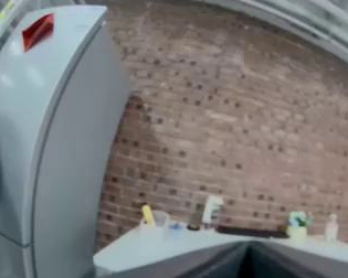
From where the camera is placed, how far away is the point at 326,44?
1.117 metres

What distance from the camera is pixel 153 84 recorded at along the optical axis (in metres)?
1.168

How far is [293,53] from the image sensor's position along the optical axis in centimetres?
113.3

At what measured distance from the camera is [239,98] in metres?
1.072

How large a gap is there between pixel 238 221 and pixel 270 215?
0.229m

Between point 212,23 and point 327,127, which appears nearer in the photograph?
point 327,127

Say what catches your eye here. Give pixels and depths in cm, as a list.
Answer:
- knife (148,215): 66.8 cm

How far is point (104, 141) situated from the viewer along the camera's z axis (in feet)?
3.077

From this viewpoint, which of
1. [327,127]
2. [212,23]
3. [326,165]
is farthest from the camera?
[212,23]

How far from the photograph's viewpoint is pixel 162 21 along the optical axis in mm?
1318

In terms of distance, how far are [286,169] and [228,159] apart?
41.8 centimetres

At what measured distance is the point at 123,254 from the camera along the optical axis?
0.464 meters

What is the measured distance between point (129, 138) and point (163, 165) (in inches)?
10.68

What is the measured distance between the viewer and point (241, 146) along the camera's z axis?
3.252 ft

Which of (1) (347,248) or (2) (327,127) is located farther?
(2) (327,127)

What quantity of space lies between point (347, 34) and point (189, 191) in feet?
6.357

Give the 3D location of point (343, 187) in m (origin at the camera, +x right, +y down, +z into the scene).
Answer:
(1.272, 0.364, 0.799)

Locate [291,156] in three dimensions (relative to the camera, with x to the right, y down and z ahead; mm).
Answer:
(776, 113, 926)
